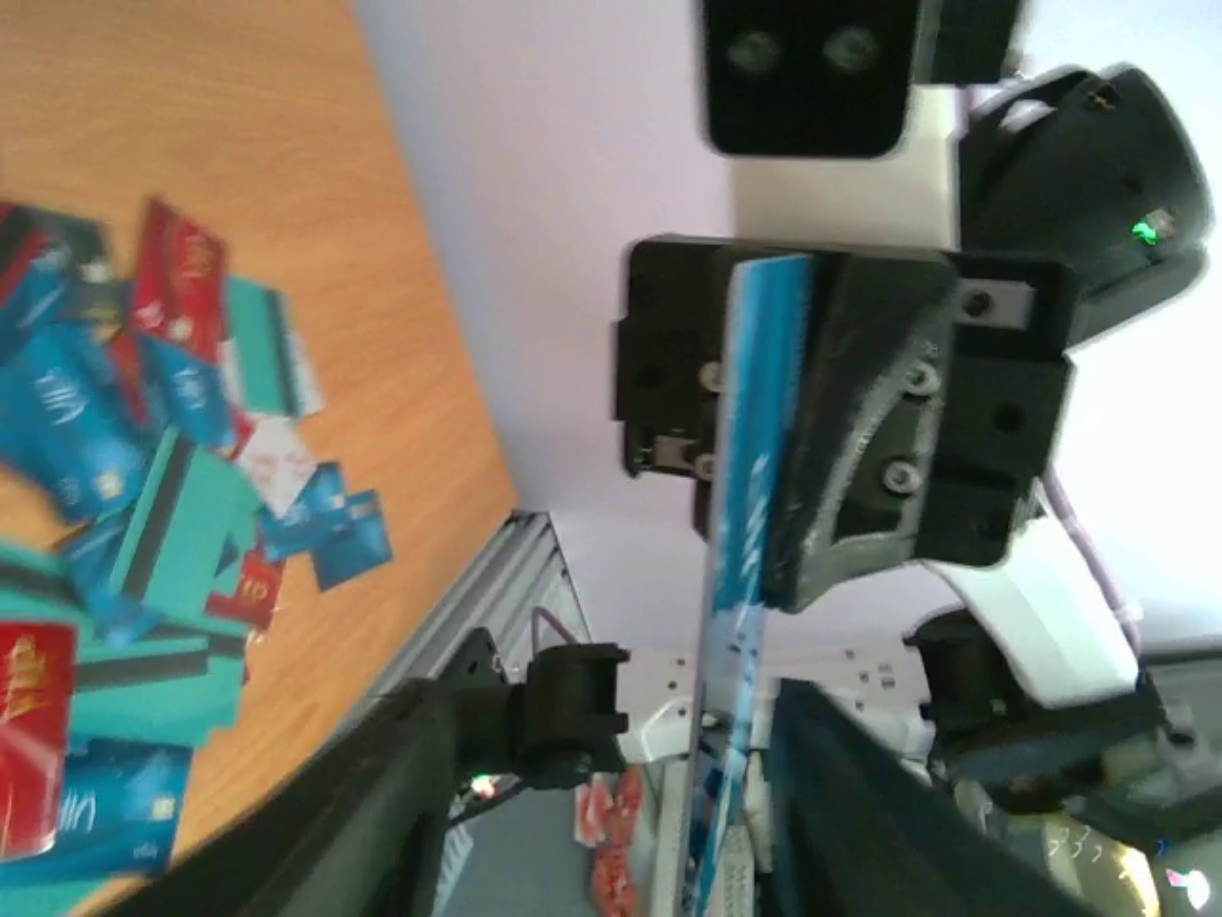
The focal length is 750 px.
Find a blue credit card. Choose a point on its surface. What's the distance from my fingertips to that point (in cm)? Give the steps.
Where the fingertips would meet: at (609, 717), depth ~ 9.5 cm
Blue credit card: at (125, 788), depth ~ 32.1 cm
Forward = object depth - fingertip depth = 32.1 - 9.5 = 22.6 cm
Right of the fingertips ~ -20.9 cm
Down from the fingertips ~ 11.2 cm
Straight-line distance = sqrt(forward**2 + right**2 + down**2) = sqrt(22.6**2 + (-20.9)**2 + 11.2**2) = 32.8 cm
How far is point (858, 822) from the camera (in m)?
0.065
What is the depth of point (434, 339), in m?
0.676
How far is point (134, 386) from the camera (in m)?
0.363
